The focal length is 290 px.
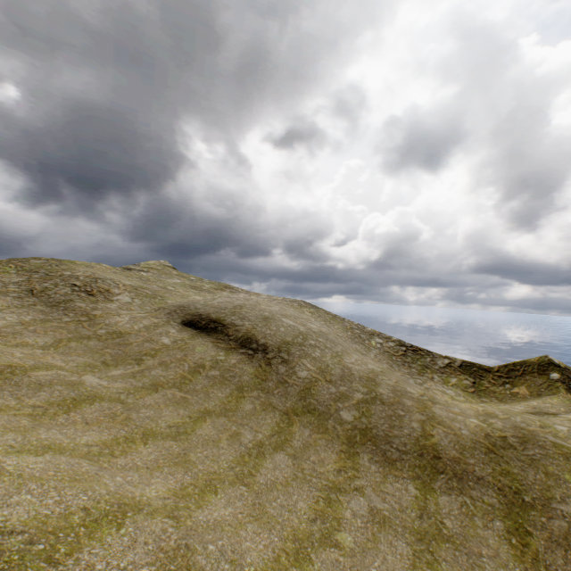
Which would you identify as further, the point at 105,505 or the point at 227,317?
the point at 227,317

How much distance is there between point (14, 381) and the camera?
10570 mm

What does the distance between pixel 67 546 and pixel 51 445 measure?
3.99m

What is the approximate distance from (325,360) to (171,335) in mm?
10930

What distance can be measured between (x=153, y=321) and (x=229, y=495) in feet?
52.1

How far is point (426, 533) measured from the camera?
951cm

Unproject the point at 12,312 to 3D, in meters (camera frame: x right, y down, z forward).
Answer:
(-16.50, 1.65, 17.28)

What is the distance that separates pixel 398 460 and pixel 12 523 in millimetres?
12799

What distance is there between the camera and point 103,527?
5.41m

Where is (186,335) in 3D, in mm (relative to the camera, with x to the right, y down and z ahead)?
(-7020, 3589, 20328)

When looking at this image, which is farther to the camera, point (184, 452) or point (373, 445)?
point (373, 445)

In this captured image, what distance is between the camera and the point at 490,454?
13.1 metres

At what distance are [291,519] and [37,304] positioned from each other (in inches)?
830

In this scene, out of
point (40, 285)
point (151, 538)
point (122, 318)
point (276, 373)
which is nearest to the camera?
point (151, 538)

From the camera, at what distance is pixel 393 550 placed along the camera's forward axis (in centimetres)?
855

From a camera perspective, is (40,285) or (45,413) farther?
(40,285)

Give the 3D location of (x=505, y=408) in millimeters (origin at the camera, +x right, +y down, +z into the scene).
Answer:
(18825, 10500, 24438)

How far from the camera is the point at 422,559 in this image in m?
8.51

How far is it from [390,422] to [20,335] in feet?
64.5

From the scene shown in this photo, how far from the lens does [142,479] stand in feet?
25.4

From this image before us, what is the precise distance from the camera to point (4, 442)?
696 cm

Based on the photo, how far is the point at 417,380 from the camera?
30484 mm

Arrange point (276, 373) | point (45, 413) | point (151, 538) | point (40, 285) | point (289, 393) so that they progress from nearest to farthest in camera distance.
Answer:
point (151, 538) < point (45, 413) < point (289, 393) < point (276, 373) < point (40, 285)
